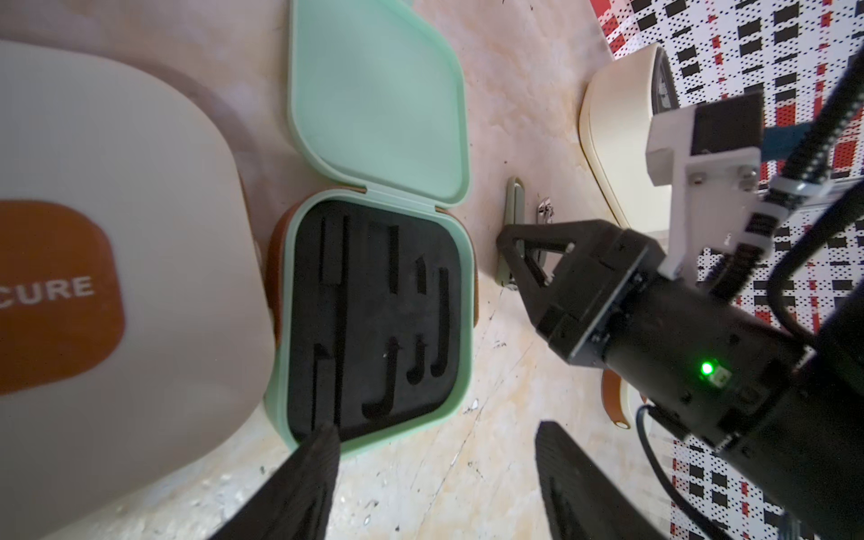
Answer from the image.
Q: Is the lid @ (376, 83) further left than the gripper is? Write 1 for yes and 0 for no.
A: 1
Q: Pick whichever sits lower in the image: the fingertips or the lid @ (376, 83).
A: The fingertips.
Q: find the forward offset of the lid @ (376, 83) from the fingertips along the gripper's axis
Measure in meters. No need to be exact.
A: ~0.12 meters.
